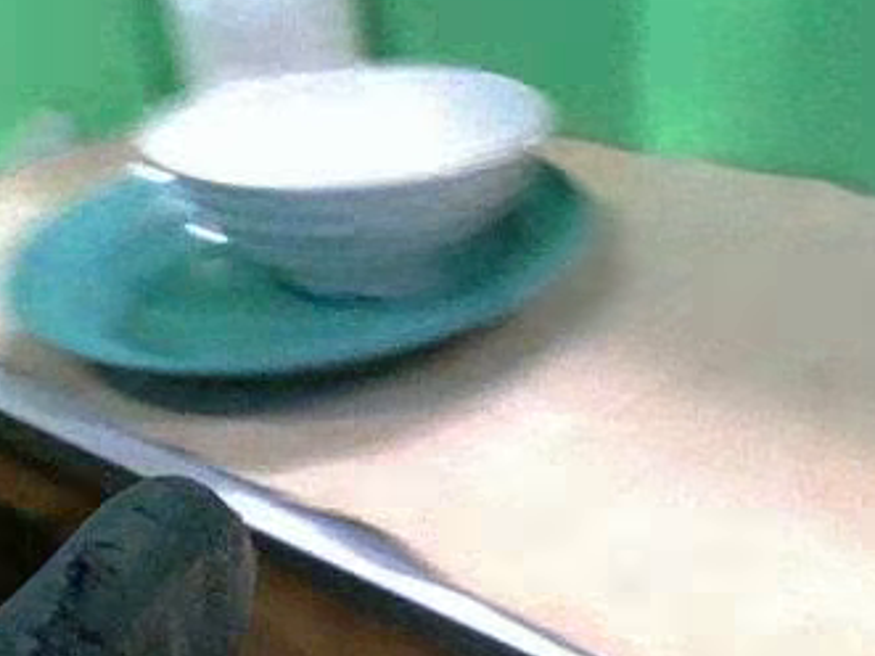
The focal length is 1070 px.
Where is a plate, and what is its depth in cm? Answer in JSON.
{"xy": [120, 281], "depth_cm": 41.1}
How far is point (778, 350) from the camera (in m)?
0.365
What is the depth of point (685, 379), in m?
0.351
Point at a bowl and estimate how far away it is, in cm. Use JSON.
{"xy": [392, 186], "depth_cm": 35.3}
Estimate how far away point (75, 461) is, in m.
0.337
